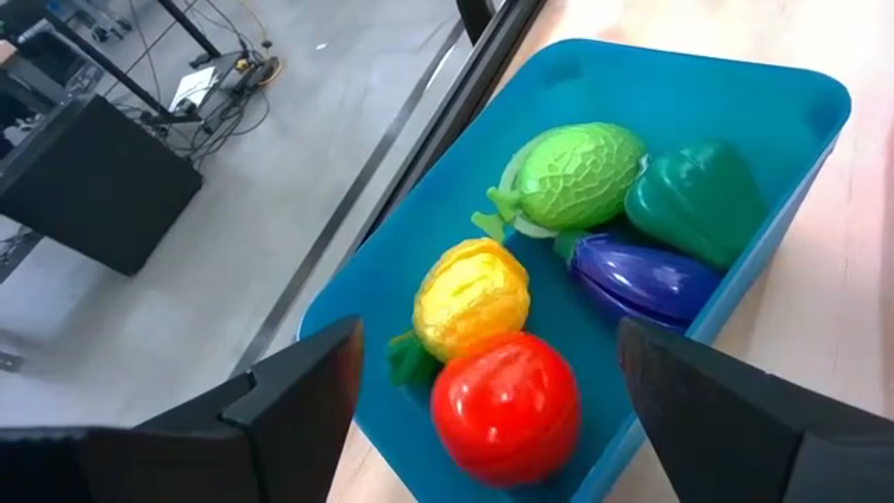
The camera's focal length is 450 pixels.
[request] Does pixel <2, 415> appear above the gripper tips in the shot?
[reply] No
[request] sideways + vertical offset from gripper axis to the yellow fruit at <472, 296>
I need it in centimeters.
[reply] 0.1 centimeters left / 2.5 centimeters down
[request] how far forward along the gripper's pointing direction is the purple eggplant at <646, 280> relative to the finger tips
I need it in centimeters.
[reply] 6.6 centimeters
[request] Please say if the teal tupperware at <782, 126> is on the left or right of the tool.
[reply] Right
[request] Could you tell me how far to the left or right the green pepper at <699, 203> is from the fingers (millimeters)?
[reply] 86 millimeters right
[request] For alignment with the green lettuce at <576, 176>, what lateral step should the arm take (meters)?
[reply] 0.045 meters right
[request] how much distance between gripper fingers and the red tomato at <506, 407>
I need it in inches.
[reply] 2.1 inches
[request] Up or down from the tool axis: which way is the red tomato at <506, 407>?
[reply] Down
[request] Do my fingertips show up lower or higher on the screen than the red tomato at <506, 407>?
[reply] Higher
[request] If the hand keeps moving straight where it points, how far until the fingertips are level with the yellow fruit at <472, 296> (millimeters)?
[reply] 74 millimeters
